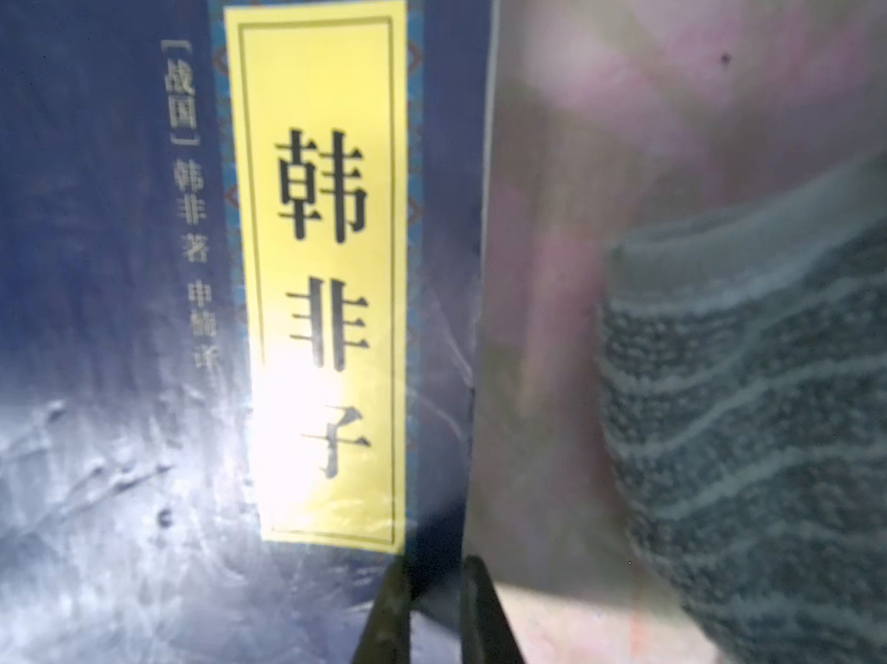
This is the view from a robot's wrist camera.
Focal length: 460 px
Looking down the gripper's axis, the fingertips are behind the yellow label at pixel (x=316, y=58) by 1.6 centimeters.
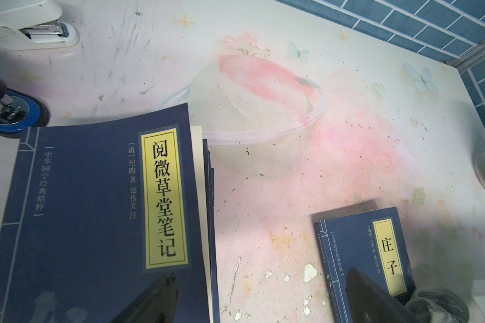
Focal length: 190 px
Looking down the gripper's axis, the fingertips are behind the book at pixel (x=360, y=241) by 11.2 centimeters.
